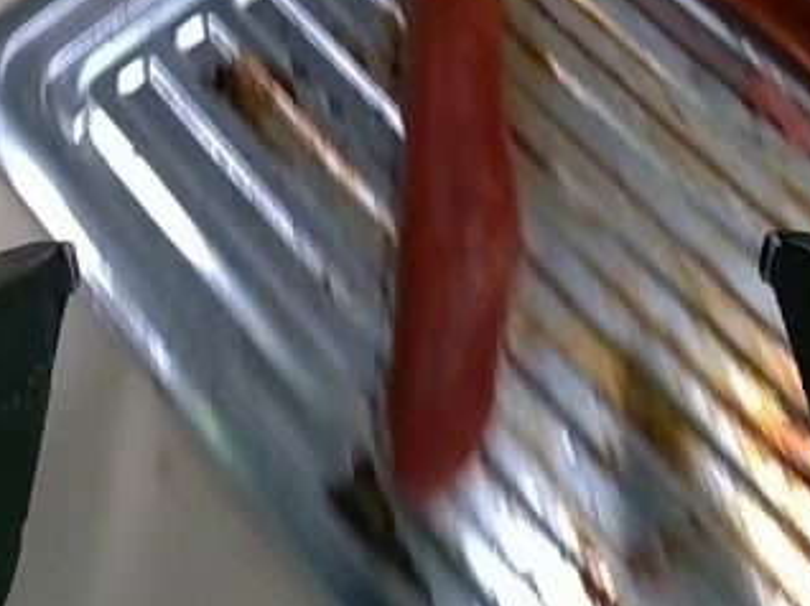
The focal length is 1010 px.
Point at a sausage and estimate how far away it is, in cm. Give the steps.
Pixel: (459, 199)
Edges: (401, 204), (518, 210)
Size in pixels = √((518 − 401)² + (210 − 204)²) = 117 px
Actual size ≈ 1.7 cm
Distance from the camera = focal length × actual size ÷ size in pixels = 1010 × 1.7 ÷ 117 = 14.7 cm
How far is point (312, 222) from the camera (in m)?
0.16
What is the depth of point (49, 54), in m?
0.17
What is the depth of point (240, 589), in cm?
13.8
